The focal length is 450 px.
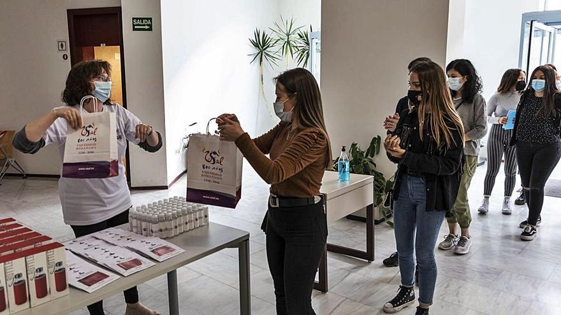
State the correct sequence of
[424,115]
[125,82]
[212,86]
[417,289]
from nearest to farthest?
[424,115] < [417,289] < [125,82] < [212,86]

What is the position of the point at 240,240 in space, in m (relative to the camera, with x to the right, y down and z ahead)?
(-0.19, 0.39, 2.10)

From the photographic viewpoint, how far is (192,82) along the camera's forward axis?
671 cm

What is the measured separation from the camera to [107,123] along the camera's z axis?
1938 mm

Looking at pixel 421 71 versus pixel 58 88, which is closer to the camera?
pixel 421 71

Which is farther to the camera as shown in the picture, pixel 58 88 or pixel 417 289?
pixel 58 88

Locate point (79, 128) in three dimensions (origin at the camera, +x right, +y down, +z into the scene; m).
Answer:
(-0.86, -0.13, 1.91)

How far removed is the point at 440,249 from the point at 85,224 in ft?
9.34

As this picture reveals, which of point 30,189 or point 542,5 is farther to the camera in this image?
point 542,5

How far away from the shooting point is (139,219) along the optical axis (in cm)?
209

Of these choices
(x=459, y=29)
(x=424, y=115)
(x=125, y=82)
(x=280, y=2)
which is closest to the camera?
(x=424, y=115)

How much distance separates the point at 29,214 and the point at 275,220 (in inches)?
162

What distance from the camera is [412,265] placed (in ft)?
9.02

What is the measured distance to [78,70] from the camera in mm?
2244

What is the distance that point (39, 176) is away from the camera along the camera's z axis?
22.4 feet

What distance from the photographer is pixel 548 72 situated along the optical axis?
3.87 m

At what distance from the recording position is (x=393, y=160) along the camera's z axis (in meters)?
2.55

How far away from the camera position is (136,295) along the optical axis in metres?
2.67

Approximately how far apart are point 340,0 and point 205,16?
119 inches

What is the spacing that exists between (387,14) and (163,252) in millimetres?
3300

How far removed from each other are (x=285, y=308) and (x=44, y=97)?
5831 millimetres

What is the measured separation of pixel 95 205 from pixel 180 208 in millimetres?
455

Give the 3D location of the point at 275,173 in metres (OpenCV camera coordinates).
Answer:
(-0.02, 0.06, 1.80)
